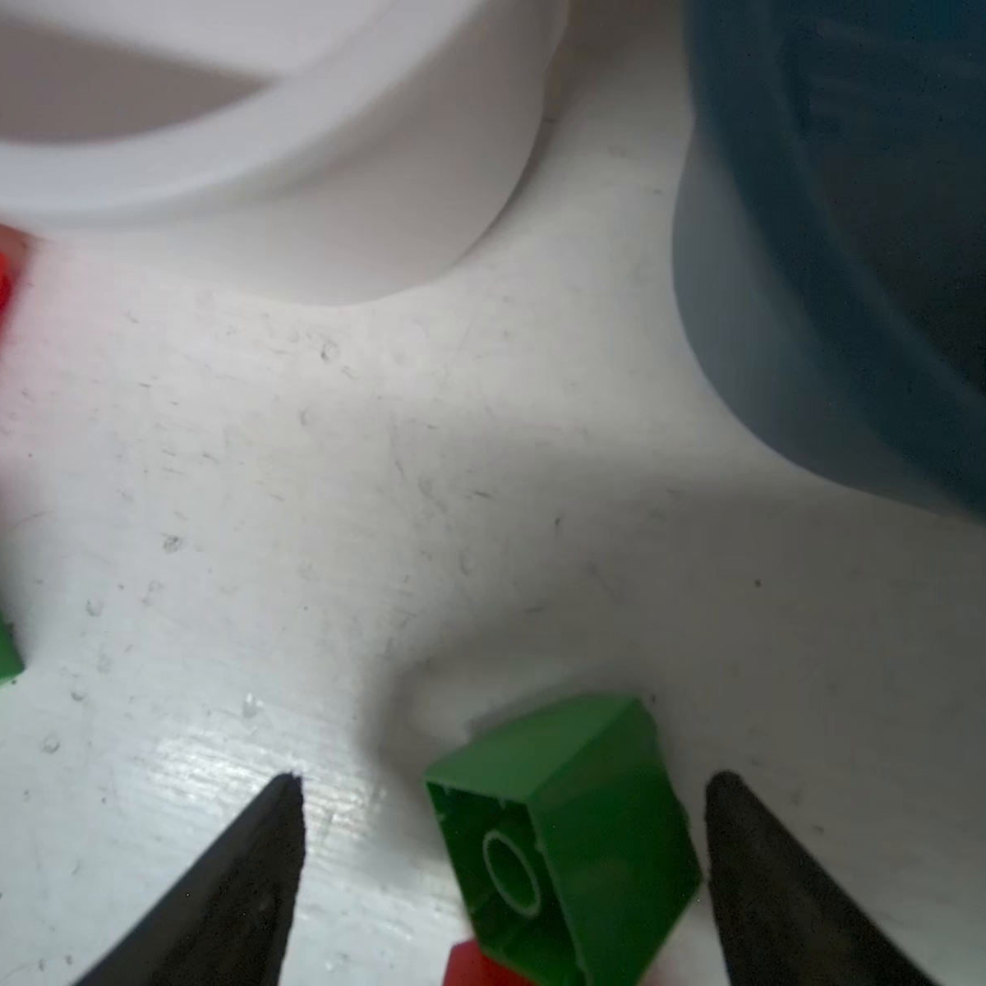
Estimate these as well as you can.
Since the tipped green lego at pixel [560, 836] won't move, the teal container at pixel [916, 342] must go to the left in the image to meet it.
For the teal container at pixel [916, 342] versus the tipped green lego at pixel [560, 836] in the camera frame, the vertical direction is up.
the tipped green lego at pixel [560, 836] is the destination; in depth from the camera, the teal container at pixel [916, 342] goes farther
